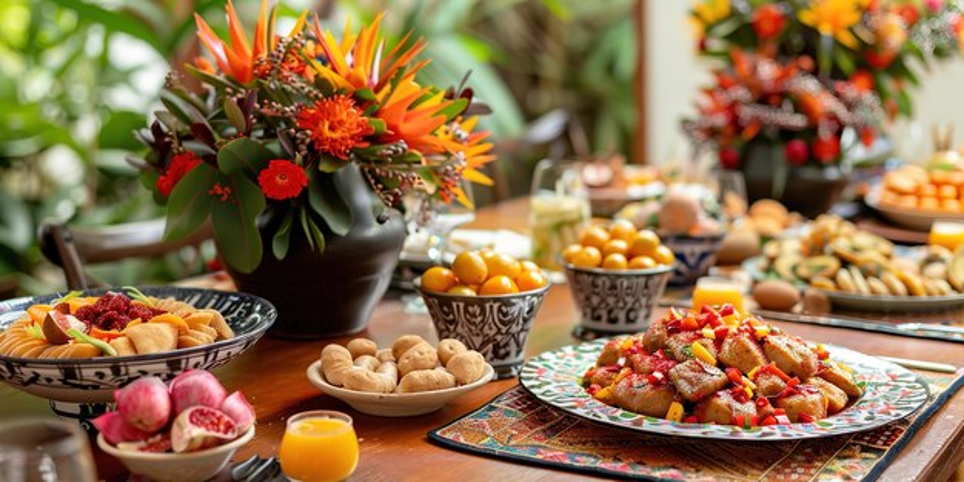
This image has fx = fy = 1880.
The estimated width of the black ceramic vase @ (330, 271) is 19 centimetres.
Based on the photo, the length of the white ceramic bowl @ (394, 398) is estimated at 16 centimetres.
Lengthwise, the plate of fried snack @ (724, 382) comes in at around 37 centimetres.
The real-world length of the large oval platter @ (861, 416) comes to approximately 37 centimetres.
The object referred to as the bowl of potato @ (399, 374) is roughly 17 centimetres long.
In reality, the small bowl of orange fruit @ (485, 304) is 12 centimetres wide.
